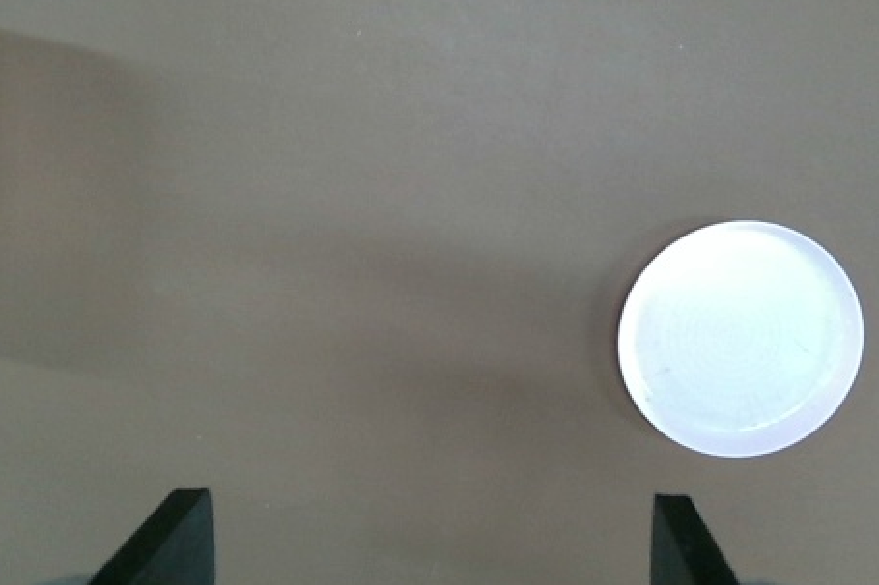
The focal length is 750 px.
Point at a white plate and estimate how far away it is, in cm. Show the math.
Pixel: (740, 333)
Opposite edges: (619, 339), (862, 339)
Size in pixels = 862 − 619 = 243 px
Physical size ≈ 18.9 cm
Depth = focal length × physical size / size in pixels = 750 × 18.9 / 243 = 58.3 cm
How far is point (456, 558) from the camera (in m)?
0.623
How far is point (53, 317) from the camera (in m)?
0.606
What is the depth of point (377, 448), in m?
0.612
